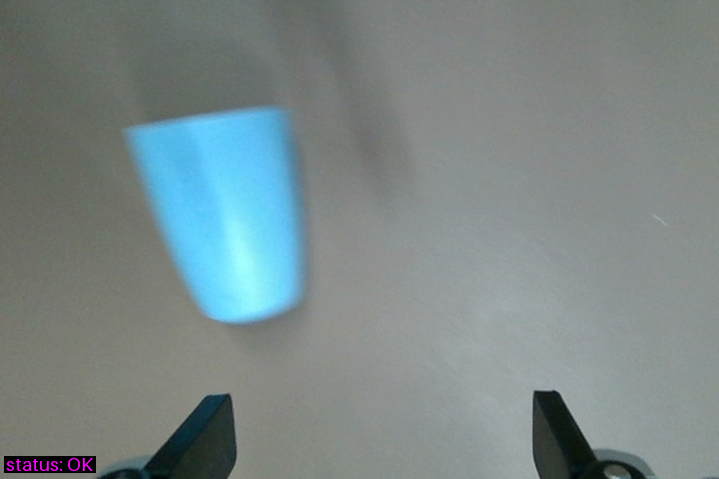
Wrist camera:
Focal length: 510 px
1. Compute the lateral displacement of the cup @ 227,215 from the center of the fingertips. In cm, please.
It comes to 8.7 centimetres left.
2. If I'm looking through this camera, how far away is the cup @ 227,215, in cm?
It's 26.4 centimetres away.
